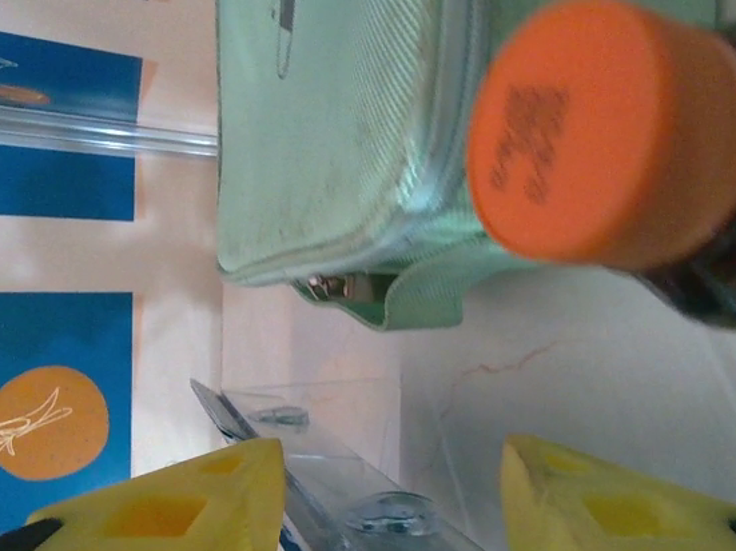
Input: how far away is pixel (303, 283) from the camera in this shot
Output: 18.6 cm
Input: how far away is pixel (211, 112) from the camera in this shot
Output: 72.0 cm
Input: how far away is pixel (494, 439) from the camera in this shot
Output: 21.8 cm
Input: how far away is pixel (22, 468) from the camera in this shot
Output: 74.8 cm
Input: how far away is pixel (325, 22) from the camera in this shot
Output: 16.0 cm
